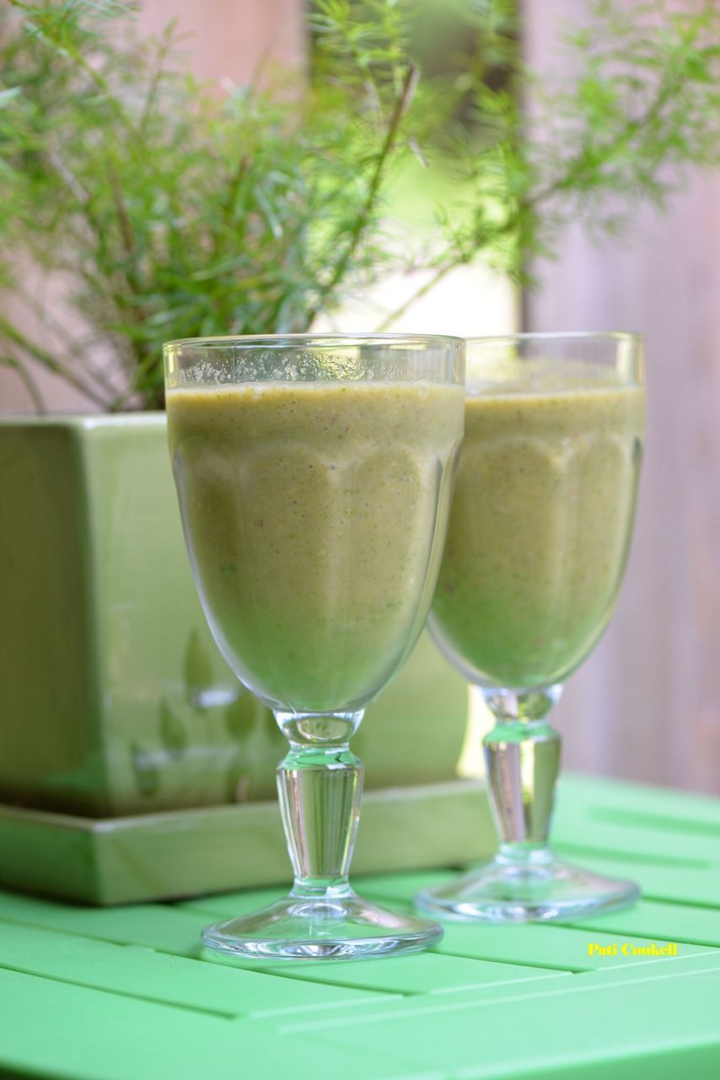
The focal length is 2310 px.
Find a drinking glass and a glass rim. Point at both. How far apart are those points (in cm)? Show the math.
Drinking glass: at (315, 577), depth ≈ 61.8 cm
Glass rim: at (312, 339), depth ≈ 61.1 cm
Offset across the image ≈ 6.3 cm
Depth offset = 61.8 − 61.1 = 0.7 cm
Distance = √(offset across the image² + depth offset²) = √(6.3² + 0.7²) = 6.3 cm
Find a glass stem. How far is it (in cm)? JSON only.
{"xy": [320, 801], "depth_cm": 63.4}
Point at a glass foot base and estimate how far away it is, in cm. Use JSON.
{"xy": [320, 930], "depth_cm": 62.9}
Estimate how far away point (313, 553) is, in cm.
61.7
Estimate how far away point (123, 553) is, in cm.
69.7
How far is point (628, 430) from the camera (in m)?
0.695
